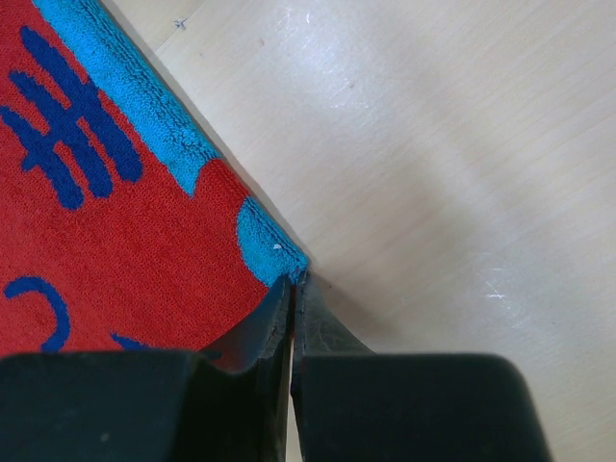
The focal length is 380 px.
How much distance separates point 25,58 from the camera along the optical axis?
0.146 metres

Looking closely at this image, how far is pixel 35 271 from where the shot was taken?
16.6 centimetres

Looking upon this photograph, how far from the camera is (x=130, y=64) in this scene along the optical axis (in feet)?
0.458

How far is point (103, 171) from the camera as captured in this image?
0.149 m

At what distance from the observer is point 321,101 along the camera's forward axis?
0.441ft

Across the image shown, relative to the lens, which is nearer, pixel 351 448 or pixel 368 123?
pixel 351 448

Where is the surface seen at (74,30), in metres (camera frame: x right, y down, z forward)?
(-0.087, -0.075, 0.139)

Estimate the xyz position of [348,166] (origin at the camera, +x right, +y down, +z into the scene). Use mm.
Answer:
(14, -24, 137)

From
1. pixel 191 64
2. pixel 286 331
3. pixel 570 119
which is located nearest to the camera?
pixel 286 331

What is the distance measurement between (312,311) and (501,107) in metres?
0.091

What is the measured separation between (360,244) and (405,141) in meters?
0.040

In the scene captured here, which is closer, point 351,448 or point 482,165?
point 351,448

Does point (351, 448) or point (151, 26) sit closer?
point (351, 448)

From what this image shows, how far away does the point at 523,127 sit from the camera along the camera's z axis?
123 millimetres

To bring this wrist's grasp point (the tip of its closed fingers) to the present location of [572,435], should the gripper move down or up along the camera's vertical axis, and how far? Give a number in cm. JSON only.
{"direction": "down", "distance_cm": 5.4}

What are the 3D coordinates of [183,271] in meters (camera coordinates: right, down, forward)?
(-0.051, 0.015, 0.152)

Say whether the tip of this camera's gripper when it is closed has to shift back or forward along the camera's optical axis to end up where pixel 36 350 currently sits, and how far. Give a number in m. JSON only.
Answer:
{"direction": "forward", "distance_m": 0.025}

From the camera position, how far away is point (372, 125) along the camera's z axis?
132mm

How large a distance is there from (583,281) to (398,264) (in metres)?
0.062

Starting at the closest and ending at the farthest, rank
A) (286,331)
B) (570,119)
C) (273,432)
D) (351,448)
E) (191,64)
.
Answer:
(351,448) < (273,432) < (286,331) < (570,119) < (191,64)

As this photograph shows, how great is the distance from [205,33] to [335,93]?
53 millimetres

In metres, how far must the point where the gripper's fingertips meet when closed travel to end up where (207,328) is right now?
0.042

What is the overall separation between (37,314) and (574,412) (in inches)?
8.80

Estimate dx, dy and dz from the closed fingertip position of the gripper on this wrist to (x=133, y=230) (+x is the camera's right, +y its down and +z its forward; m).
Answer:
(-0.066, -0.021, 0.003)

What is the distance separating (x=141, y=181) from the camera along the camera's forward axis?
5.78 inches

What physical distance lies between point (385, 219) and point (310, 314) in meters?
0.053

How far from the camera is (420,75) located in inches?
4.99
